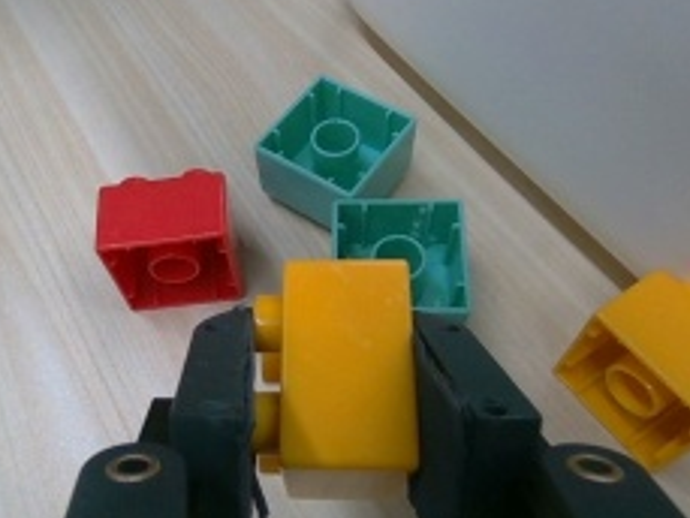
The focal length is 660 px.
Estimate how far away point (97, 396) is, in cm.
17.0
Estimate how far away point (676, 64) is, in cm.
11.6
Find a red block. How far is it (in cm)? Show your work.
Position in the image: (167, 239)
Edges: (97, 250), (229, 232)
Span in the image = √((229 − 97)² + (250 − 232)²) = 133 px
True span ≈ 3.1 cm
Distance from the camera = focal length × true span / span in the image = 660 × 3.1 / 133 = 15.4 cm
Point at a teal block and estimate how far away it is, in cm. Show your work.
Position in the image: (335, 149)
Edges: (276, 126), (397, 186)
Span in the image = √((397 − 276)² + (186 − 126)²) = 135 px
True span ≈ 3.7 cm
Distance from the camera = focal length × true span / span in the image = 660 × 3.7 / 135 = 18.1 cm
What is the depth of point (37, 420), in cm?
16.9
